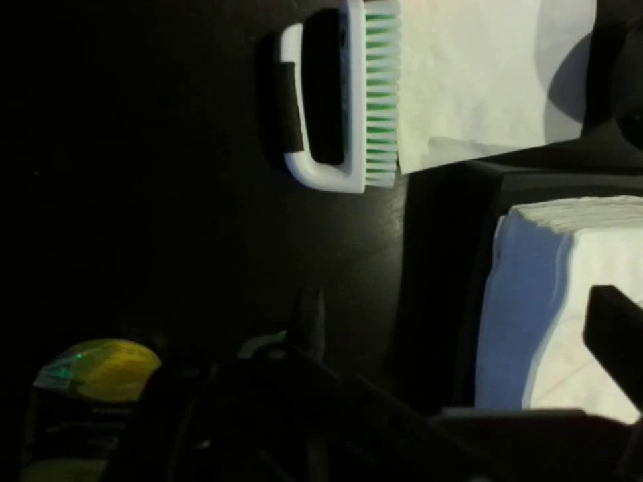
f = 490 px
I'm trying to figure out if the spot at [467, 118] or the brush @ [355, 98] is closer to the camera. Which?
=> the brush @ [355, 98]
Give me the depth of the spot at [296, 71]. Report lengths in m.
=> about 0.260 meters
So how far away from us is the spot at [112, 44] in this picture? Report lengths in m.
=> about 0.250 meters
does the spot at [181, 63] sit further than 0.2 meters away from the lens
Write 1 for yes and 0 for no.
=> 1
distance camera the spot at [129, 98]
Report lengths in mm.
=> about 259 millimeters
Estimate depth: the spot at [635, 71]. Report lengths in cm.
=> about 30.1 centimeters
